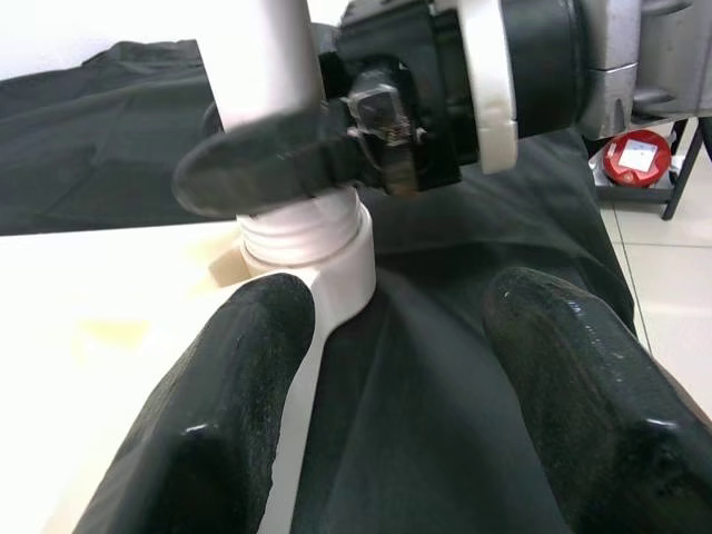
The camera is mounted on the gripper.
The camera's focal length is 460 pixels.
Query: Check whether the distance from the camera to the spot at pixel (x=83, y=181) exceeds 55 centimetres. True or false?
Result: false
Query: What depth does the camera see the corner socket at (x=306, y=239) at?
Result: around 16.0 centimetres
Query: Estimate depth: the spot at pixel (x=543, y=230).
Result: around 21.9 centimetres
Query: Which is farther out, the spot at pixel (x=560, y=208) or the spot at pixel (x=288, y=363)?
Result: the spot at pixel (x=560, y=208)
